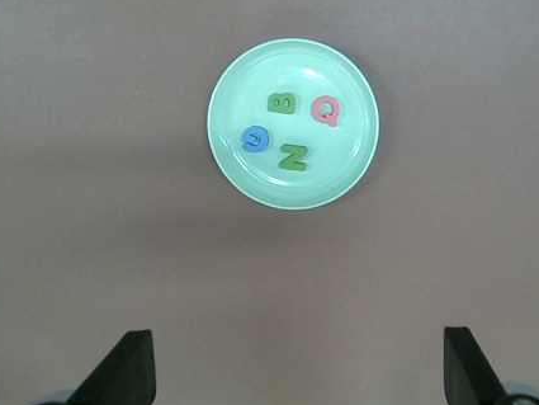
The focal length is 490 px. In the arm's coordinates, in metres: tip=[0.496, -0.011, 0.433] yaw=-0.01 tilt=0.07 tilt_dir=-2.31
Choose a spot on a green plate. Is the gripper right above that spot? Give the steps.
Green plate: pixel (293, 117)
Where the gripper would land: (335, 147)
Error right in the image ≈ -0.049 m
Error up in the image ≈ 0.037 m
Image right, in the arm's axes = (cos(yaw), sin(yaw)) = (cos(-0.01), sin(-0.01)) = (1.000, -0.010)
Image up, in the arm's axes = (-sin(yaw), cos(yaw)) = (0.010, 1.000)
Move = error right × image right + error up × image up = -0.049 × (1.000, -0.010) + 0.037 × (0.010, 1.000) = (-0.049, 0.037) m
New position = tip + move = (0.496, -0.011) + (-0.049, 0.037) = (0.447, 0.026) m
Distance to move = √((-0.049)² + 0.037²) = 0.061 m
Lined up (within 0.02 m)? 0.061 ≥ 0.02, so no
